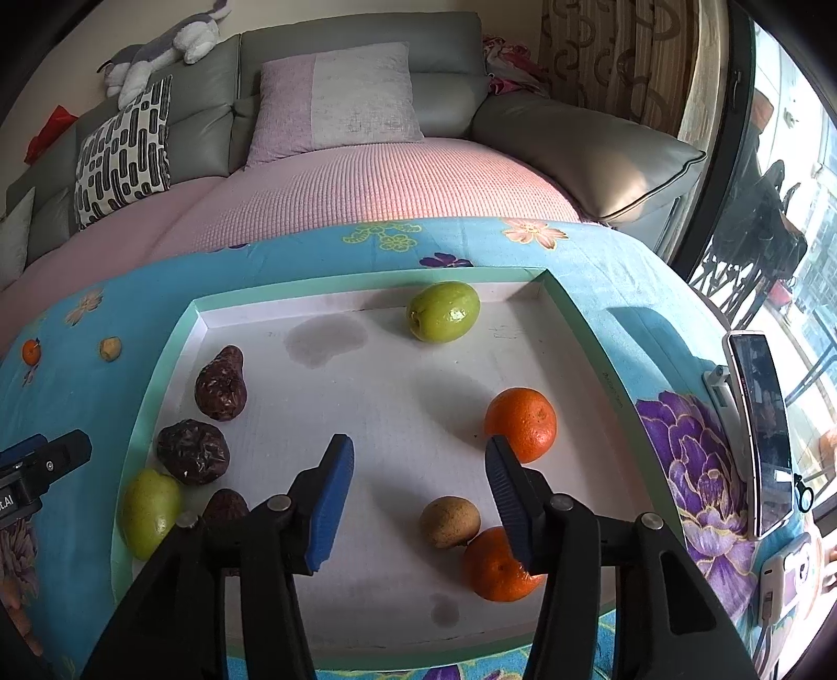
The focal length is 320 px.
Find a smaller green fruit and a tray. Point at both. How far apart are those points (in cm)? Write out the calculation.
Smaller green fruit: at (443, 313), depth ≈ 19.6 cm
Tray: at (332, 357), depth ≈ 21.1 cm
Difference in the image plane ≈ 7.8 cm
Depth difference = 21.1 − 19.6 = 1.5 cm
Straight-line distance = √(difference in the image plane² + depth difference²) = √(7.8² + 1.5²) = 7.9 cm
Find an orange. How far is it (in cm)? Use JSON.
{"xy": [518, 414], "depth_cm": 14.8}
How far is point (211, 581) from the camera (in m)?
0.048
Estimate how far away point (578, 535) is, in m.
0.061
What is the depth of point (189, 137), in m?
0.582
